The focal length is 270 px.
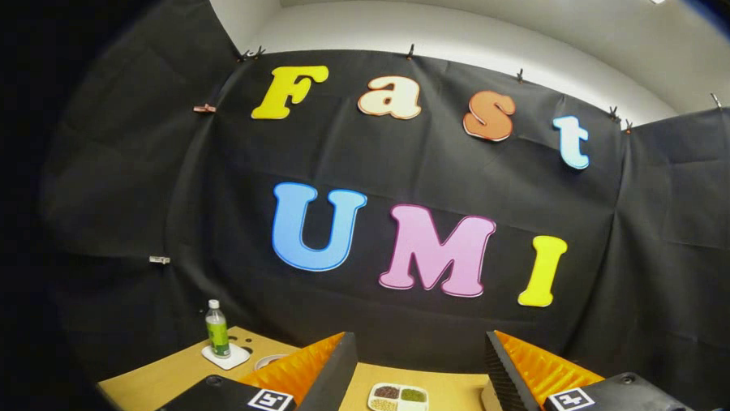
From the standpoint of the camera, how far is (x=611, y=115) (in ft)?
2.392

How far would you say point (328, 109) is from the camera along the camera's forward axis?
88.4cm

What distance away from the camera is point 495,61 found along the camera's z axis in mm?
850

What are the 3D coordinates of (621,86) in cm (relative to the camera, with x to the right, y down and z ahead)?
(125.3, -81.0, 75.4)

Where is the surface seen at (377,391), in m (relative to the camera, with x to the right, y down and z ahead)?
(-0.002, 0.576, 0.561)

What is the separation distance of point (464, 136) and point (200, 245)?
3.644 ft

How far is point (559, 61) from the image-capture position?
0.817 m

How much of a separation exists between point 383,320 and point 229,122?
1.058 meters

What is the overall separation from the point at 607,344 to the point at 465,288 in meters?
0.693

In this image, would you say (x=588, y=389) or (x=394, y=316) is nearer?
(x=588, y=389)

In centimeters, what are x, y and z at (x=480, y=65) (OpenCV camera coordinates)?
(41.2, -66.4, 85.4)

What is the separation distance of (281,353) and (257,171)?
0.728 m

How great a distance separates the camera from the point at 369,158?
846 millimetres

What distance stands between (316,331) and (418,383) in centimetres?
41.0

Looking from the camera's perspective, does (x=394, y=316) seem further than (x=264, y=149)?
No

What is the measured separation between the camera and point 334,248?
0.846 m

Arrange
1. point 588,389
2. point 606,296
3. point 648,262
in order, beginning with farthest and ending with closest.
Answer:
point 606,296 > point 648,262 > point 588,389

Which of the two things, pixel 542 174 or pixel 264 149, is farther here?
pixel 264 149

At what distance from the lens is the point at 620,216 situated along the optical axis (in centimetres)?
69.3

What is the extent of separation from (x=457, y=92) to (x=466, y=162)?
0.308 m

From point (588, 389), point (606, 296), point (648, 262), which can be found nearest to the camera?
point (588, 389)

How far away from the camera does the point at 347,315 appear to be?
828mm

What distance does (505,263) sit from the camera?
2.498 feet
